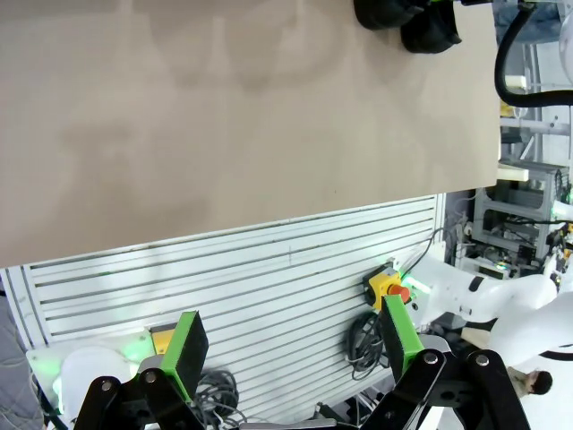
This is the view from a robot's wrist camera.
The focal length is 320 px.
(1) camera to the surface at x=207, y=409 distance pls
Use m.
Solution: 0.577 meters
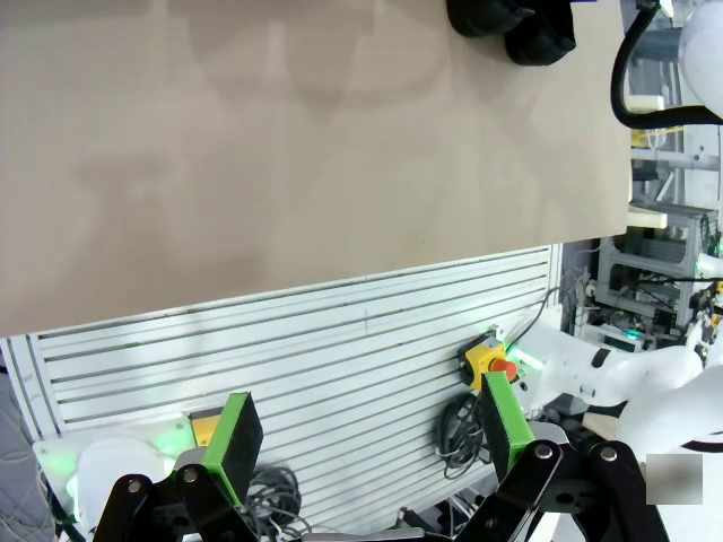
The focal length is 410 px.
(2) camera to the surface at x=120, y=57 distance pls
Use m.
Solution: 0.274 meters
